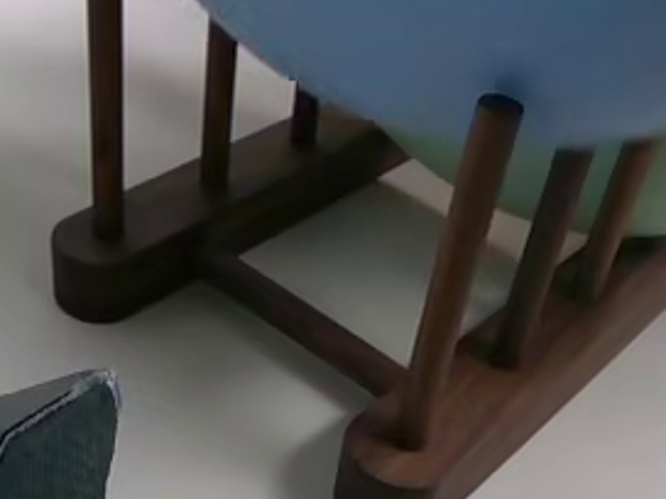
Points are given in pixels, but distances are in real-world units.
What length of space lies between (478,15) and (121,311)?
0.127m

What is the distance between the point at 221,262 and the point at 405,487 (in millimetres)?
85

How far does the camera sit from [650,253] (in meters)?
0.274

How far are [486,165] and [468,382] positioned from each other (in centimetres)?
7.6

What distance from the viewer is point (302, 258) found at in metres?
0.277

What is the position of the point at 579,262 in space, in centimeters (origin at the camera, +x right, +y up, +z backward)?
(6.2, -0.4, -24.6)

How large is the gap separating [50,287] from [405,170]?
128 mm

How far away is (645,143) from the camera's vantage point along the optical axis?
22.3cm

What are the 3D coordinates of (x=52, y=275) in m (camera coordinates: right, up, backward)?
(-0.072, -0.007, -0.252)

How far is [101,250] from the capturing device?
0.779ft

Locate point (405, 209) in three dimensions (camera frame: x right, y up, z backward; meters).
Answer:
(0.023, 0.012, -0.306)

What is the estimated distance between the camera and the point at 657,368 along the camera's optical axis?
0.261 m

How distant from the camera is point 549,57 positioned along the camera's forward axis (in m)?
0.153

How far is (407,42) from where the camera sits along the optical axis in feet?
0.537

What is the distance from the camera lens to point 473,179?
157mm

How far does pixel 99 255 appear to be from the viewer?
0.236m
